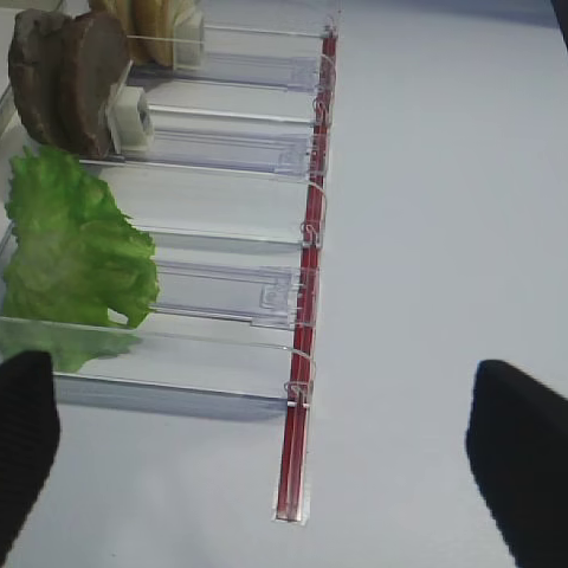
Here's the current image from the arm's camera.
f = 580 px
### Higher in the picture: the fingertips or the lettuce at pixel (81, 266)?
the lettuce at pixel (81, 266)

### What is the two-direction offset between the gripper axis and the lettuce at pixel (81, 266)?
0.089 metres to the left; 0.033 metres down

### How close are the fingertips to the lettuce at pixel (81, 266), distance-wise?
0.179 metres

